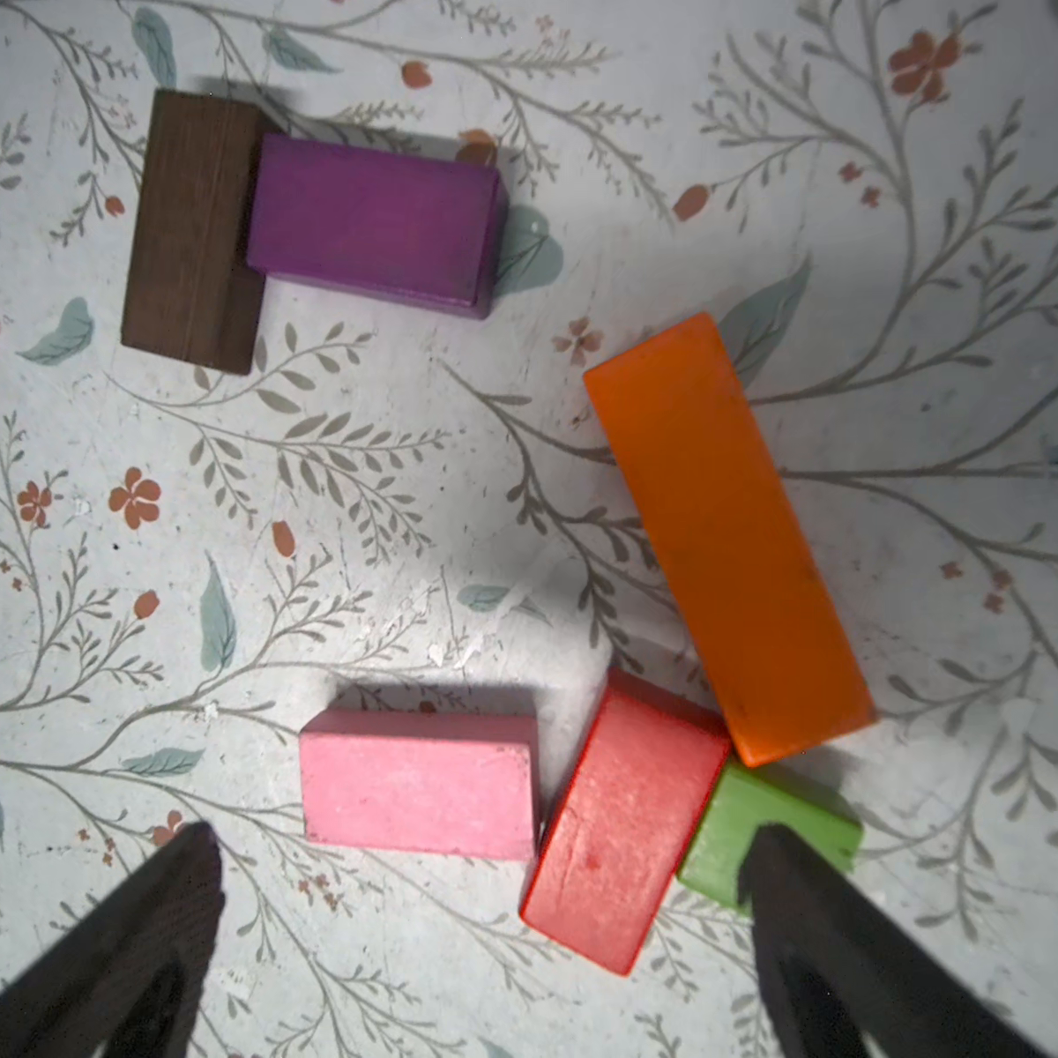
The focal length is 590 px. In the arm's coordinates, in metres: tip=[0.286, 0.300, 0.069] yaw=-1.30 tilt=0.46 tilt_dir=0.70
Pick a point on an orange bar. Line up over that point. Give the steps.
Orange bar: pixel (667, 394)
Where the gripper would land: (538, 730)
Offset right in the picture ≈ 0.028 m
Offset up in the picture ≈ 0.074 m
Picture right, in the arm's axes = (cos(yaw), sin(yaw)) = (cos(-1.30), sin(-1.30)) = (0.267, -0.964)
Picture up, in the arm's axes = (-sin(yaw), cos(yaw)) = (0.964, 0.267)
Move = offset right * picture right + offset up * picture up = 0.028 * (0.267, -0.964) + 0.074 * (0.964, 0.267) = (0.079, -0.007) m
New position = tip + move = (0.286, 0.300) + (0.079, -0.007) = (0.365, 0.293) m
Distance to move = sqrt(0.079^2 + (-0.007)^2) = 0.079 m
Lined up before the move (within 0.02 m)? 0.079 >= 0.02, so no
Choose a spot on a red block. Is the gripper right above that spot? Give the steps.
Red block: pixel (655, 751)
Where the gripper would land: (538, 730)
Offset right in the picture ≈ 0.027 m
Offset up in the picture ≈ 0.000 m
Picture right, in the arm's axes = (cos(yaw), sin(yaw)) = (cos(-1.30), sin(-1.30)) = (0.267, -0.964)
Picture up, in the arm's axes = (-sin(yaw), cos(yaw)) = (0.964, 0.267)
Move = offset right * picture right + offset up * picture up = 0.027 * (0.267, -0.964) + 0.000 * (0.964, 0.267) = (0.007, -0.026) m
New position = tip + move = (0.286, 0.300) + (0.007, -0.026) = (0.293, 0.274) m
Distance to move = sqrt(0.007^2 + (-0.026)^2) = 0.027 m
Lined up (within 0.02 m)? 0.027 >= 0.02, so no
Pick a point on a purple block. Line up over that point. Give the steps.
Purple block: pixel (368, 222)
Where the gripper would land: (538, 730)
Offset right in the picture ≈ -0.041 m
Offset up in the picture ≈ 0.112 m
Picture right, in the arm's axes = (cos(yaw), sin(yaw)) = (cos(-1.30), sin(-1.30)) = (0.267, -0.964)
Picture up, in the arm's axes = (-sin(yaw), cos(yaw)) = (0.964, 0.267)
Move = offset right * picture right + offset up * picture up = -0.041 * (0.267, -0.964) + 0.112 * (0.964, 0.267) = (0.097, 0.069) m
New position = tip + move = (0.286, 0.300) + (0.097, 0.069) = (0.383, 0.369) m
Distance to move = sqrt(0.097^2 + 0.069^2) = 0.119 m
Lined up before the move (within 0.02 m)? 0.119 >= 0.02, so no
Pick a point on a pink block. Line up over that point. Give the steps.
Pink block: pixel (408, 780)
Where the gripper would land: (538, 730)
Offset right in the picture ≈ -0.031 m
Offset up in the picture ≈ -0.012 m
Picture right, in the arm's axes = (cos(yaw), sin(yaw)) = (cos(-1.30), sin(-1.30)) = (0.267, -0.964)
Picture up, in the arm's axes = (-sin(yaw), cos(yaw)) = (0.964, 0.267)
Move = offset right * picture right + offset up * picture up = -0.031 * (0.267, -0.964) + (-0.012) * (0.964, 0.267) = (-0.020, 0.027) m
New position = tip + move = (0.286, 0.300) + (-0.020, 0.027) = (0.266, 0.327) m
Distance to move = sqrt((-0.020)^2 + 0.027^2) = 0.034 m
Lined up before the move (within 0.02 m)? 0.034 >= 0.02, so no
